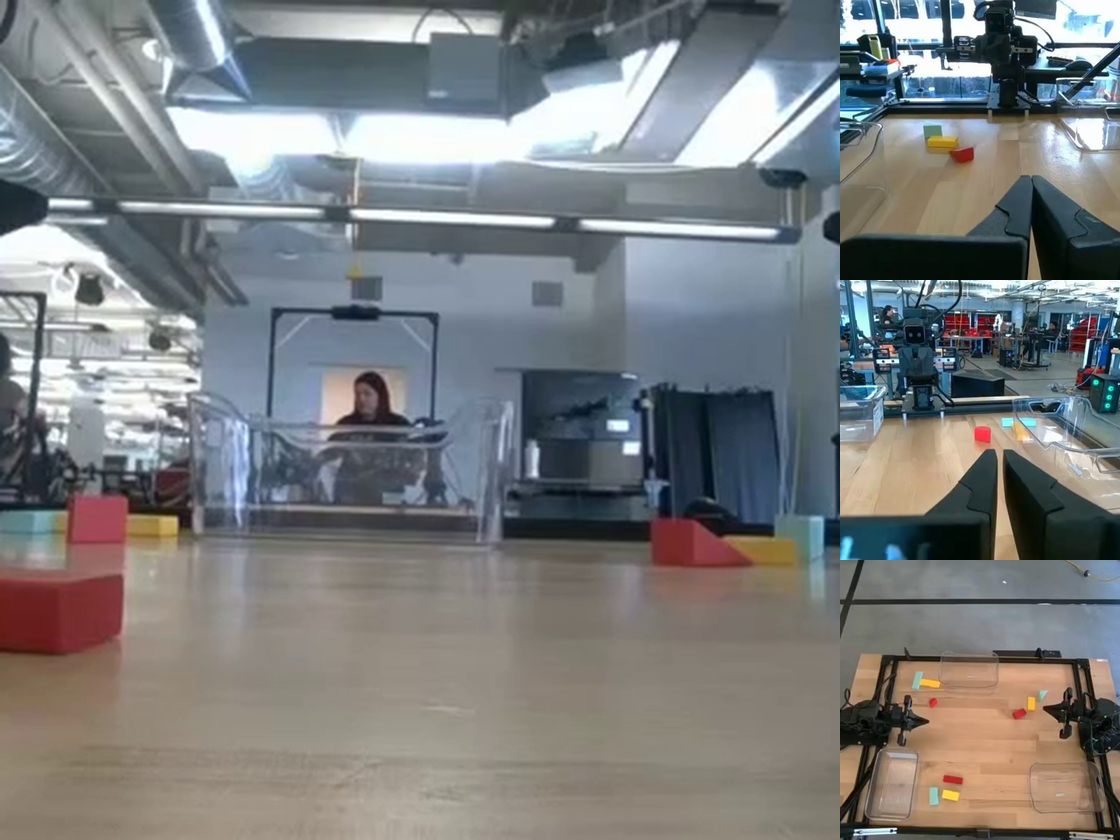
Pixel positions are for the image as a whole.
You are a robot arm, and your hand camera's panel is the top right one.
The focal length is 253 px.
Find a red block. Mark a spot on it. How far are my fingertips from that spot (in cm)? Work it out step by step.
Where the fingertips would meet: at (1028, 186), depth ≈ 11.0 cm
Red block: at (961, 154), depth ≈ 49.4 cm
Forward = object depth - fingertip depth = 49.4 - 11.0 = 38.4 cm
Right of the fingertips ≈ -9.4 cm
Down from the fingertips ≈ 0.5 cm
Total distance = √(forward² + right² + down²) = √(38.4² + (-9.4)² + 0.5²) = 39.5 cm
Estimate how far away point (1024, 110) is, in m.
0.758
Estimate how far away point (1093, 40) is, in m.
3.334
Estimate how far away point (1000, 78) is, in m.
0.723
